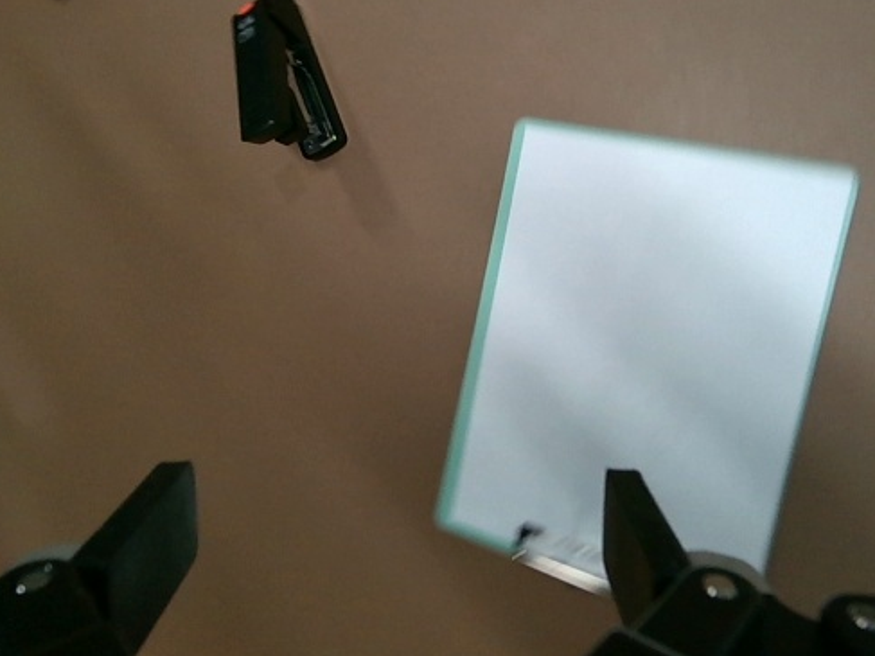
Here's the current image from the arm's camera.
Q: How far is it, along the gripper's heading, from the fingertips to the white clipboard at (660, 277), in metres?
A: That'd be 0.30 metres.
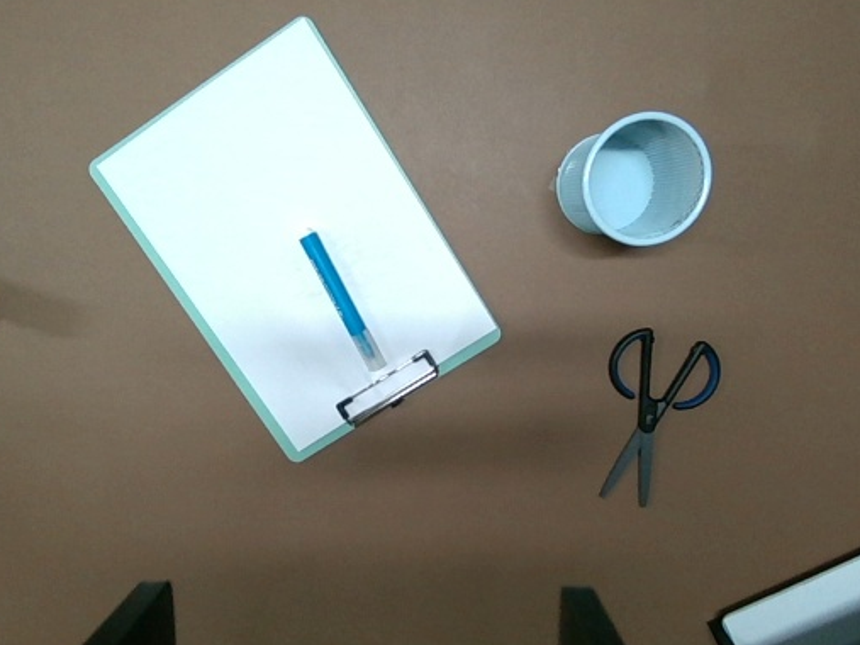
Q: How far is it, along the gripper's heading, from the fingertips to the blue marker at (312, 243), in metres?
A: That'd be 0.39 metres.
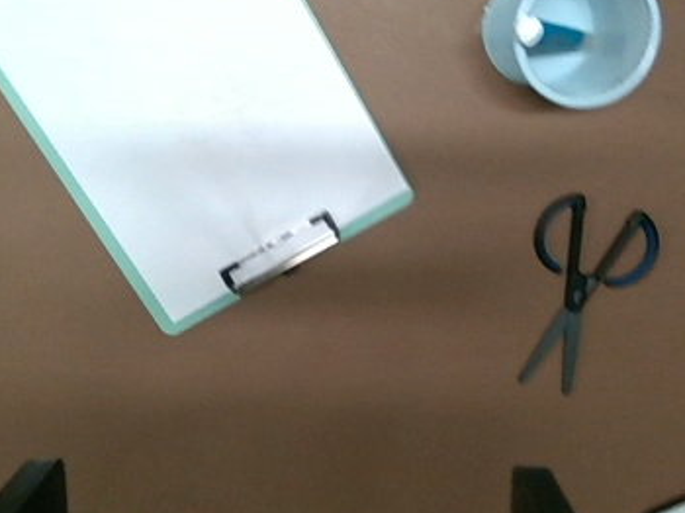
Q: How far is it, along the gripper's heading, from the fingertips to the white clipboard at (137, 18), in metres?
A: That'd be 0.39 metres.
